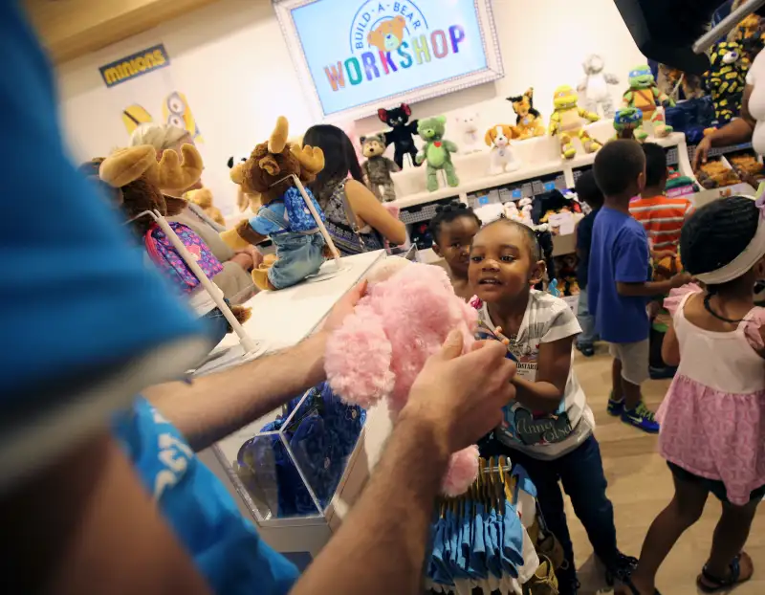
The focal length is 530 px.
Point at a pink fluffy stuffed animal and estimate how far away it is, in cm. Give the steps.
Position in the image: (400, 345)
Endpoints: (386, 259), (444, 493)
Span in the image = sqrt((444 - 386)**2 + (493 - 259)**2) = 241 px
Actual span ~ 39.0 cm
Distance = focal length * actual span / span in the image = 530 * 39.0 / 241 = 85.8 cm
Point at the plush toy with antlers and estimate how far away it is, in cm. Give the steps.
Position in the image: (153, 194)
Endpoints: (124, 150), (229, 330)
Span in the image = sqrt((229 - 124)**2 + (330 - 150)**2) = 208 px
Actual span ~ 41.2 cm
Distance = focal length * actual span / span in the image = 530 * 41.2 / 208 = 105.0 cm
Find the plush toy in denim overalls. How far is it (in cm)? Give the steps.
Position in the image: (280, 210)
Endpoints: (278, 119), (284, 287)
Span in the image = sqrt((284 - 278)**2 + (287 - 119)**2) = 168 px
Actual span ~ 45.6 cm
Distance = focal length * actual span / span in the image = 530 * 45.6 / 168 = 143.9 cm
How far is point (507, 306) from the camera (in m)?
1.35
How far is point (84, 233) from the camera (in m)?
0.32
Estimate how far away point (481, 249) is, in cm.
133.7
